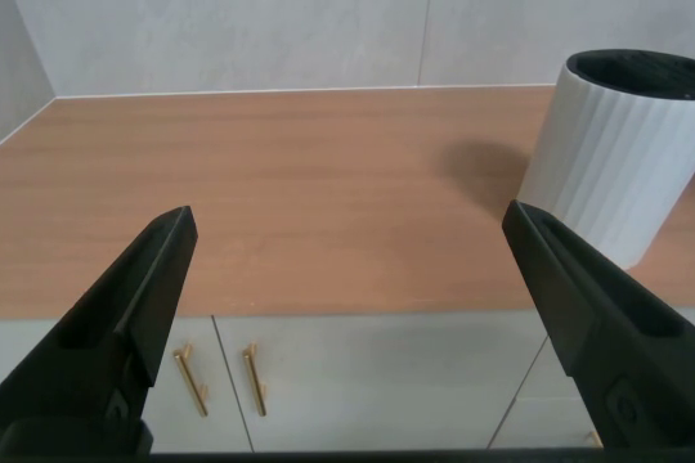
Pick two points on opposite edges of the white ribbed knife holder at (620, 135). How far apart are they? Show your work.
Physical size ≈ 15.0 cm
Edge pixels: (555, 94), (690, 179)
Size in pixels = sqrt((690 - 555)^2 + (179 - 94)^2) = 160 px
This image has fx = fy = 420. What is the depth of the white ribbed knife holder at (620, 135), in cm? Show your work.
Distance from the camera = focal length * physical size / size in pixels = 420 * 15.0 / 160 = 39.4 cm
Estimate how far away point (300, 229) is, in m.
0.53
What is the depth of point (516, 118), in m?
0.78
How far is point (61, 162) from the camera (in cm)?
68.6
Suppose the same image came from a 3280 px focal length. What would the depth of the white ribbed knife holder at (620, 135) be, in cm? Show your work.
Distance from the camera = focal length * physical size / size in pixels = 3280 * 15.0 / 160 = 307.5 cm
